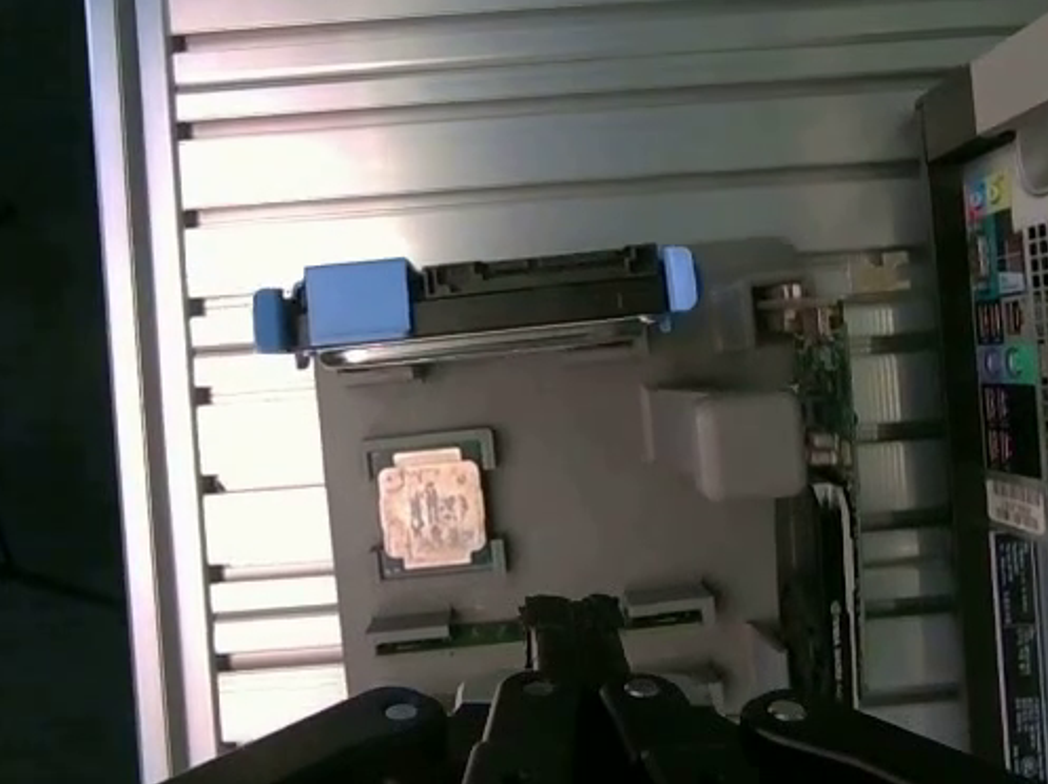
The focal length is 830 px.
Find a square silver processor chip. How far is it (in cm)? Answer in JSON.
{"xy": [431, 502], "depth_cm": 34.7}
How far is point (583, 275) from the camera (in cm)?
21.6
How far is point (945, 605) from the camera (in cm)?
37.4
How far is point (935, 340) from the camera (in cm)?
37.4
